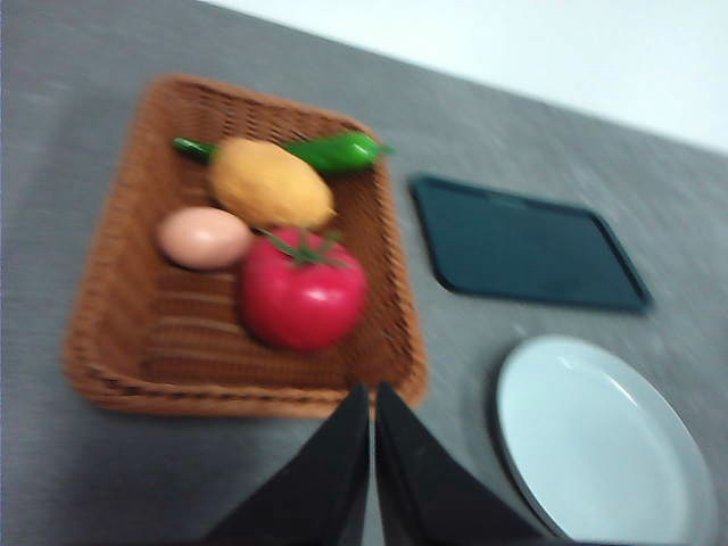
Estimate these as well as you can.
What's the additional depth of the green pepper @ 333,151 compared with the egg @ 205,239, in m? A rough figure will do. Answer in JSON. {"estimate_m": 0.08}
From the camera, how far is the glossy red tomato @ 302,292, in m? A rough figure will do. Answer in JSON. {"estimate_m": 0.30}
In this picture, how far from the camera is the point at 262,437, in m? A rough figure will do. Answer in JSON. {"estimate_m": 0.32}
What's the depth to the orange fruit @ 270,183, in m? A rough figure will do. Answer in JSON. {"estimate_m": 0.37}
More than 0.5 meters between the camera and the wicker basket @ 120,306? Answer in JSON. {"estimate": false}
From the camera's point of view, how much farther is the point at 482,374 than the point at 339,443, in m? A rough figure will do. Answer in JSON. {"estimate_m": 0.32}
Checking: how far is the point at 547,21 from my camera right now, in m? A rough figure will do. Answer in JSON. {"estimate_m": 0.74}
